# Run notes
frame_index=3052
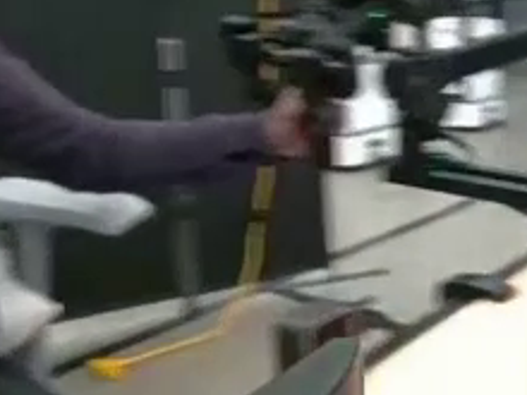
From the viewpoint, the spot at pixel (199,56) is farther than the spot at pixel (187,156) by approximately 1.47 meters.
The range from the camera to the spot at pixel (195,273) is 2.39 meters.
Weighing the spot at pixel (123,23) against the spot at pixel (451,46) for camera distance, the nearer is the spot at pixel (451,46).
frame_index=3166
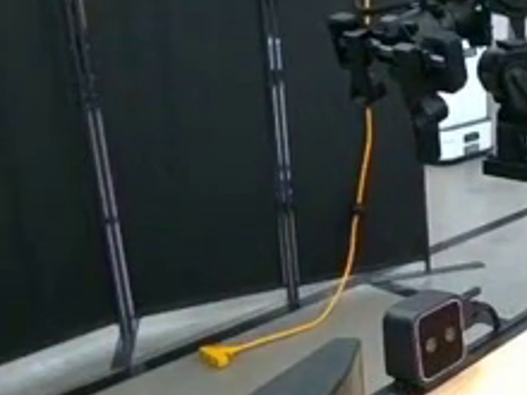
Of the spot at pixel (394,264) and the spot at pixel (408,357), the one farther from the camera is the spot at pixel (394,264).
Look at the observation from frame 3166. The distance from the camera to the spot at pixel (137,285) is 2.19 meters.
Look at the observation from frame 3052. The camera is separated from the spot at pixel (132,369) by 2.12 meters.
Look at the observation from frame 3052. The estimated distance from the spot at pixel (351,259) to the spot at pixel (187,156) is 1.94 meters.
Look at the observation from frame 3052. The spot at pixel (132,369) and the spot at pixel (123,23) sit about 0.91 meters from each other.
